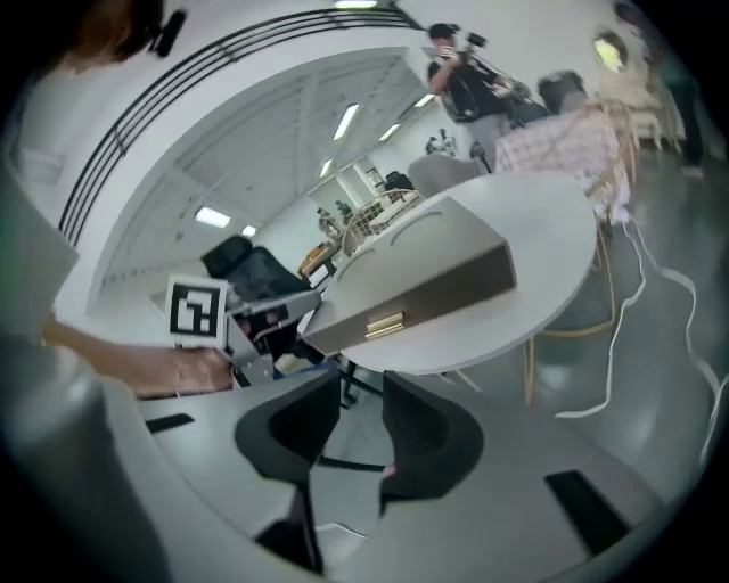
(1) how far away is the handle at pixel column 385, row 323 from point column 210, row 271
Solution: 100.8 cm
(2) Camera distance of point column 267, row 144?
Solution: 215.9 cm
(3) Could you tell me how far apart point column 234, row 219 and point column 267, row 144 really are?
Solution: 225.3 cm
(4) From the camera's viewpoint, is the handle at pixel column 385, row 323 closer in than point column 435, row 280? (Y/N)
Solution: N
